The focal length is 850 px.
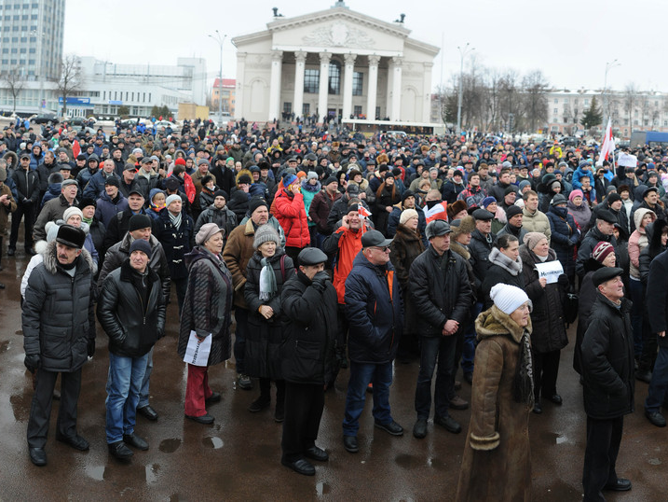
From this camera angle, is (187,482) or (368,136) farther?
(368,136)

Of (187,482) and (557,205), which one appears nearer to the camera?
(187,482)

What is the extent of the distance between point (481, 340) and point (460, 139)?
120ft

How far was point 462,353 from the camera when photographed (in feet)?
27.3

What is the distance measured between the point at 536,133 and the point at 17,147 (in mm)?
65289

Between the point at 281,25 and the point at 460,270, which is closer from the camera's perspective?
the point at 460,270

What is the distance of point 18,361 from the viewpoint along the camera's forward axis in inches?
307

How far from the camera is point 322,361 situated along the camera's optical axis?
5707mm

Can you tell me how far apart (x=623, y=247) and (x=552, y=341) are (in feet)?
7.09

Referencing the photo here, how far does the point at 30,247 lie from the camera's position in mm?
13156

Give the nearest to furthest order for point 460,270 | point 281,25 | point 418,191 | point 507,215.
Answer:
1. point 460,270
2. point 507,215
3. point 418,191
4. point 281,25

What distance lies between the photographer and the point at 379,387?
21.5ft

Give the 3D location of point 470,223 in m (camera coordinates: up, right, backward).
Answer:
(0.24, 1.17, -7.48)

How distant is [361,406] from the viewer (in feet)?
20.4

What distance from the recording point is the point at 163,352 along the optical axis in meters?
8.48

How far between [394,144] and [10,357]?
88.0 feet

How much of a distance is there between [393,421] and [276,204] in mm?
3684

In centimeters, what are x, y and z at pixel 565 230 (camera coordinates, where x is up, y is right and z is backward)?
(23, 266, -1000)

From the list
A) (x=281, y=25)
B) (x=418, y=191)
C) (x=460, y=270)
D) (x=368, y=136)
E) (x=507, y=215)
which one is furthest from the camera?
(x=281, y=25)

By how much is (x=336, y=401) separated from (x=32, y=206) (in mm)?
7367

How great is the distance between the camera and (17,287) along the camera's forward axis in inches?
427

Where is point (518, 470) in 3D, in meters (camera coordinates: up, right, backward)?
(-1.28, 1.07, -5.05)

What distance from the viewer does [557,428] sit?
22.6 ft
